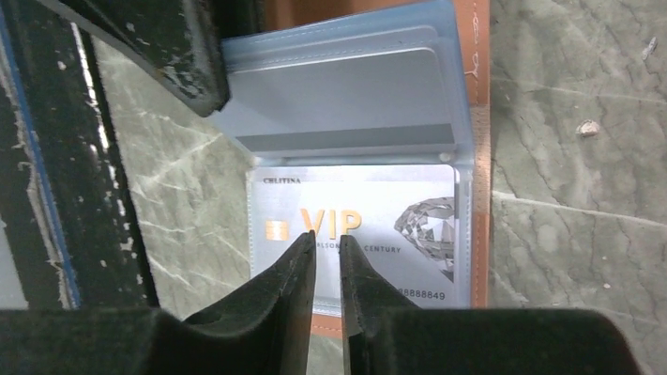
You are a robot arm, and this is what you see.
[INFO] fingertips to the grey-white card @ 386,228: 1.0 in
